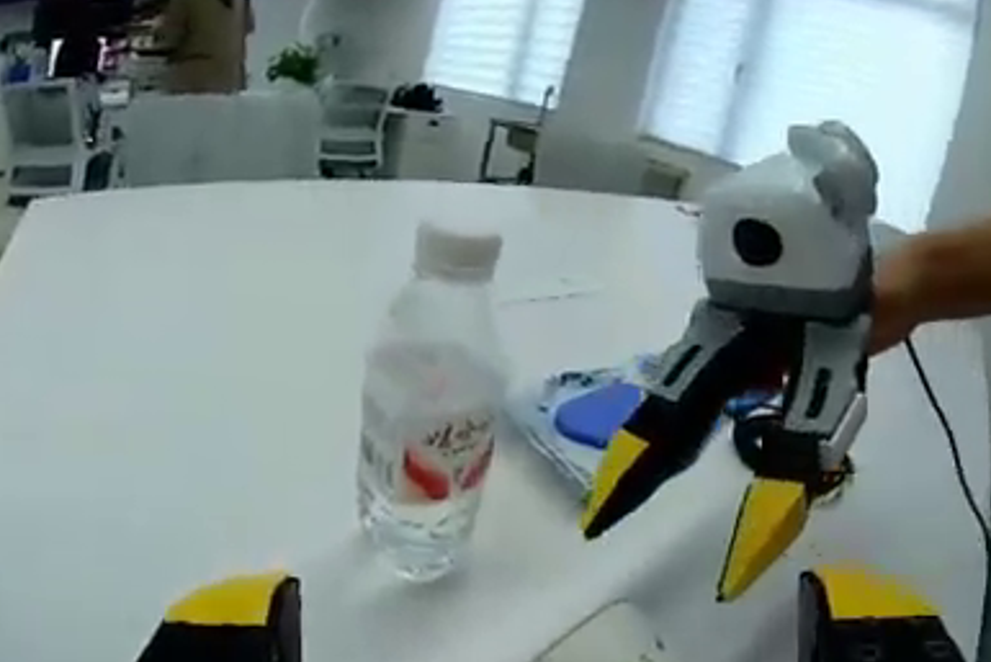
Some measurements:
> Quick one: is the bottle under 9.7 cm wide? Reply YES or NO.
YES
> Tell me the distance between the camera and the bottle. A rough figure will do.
Estimated at 20 cm.
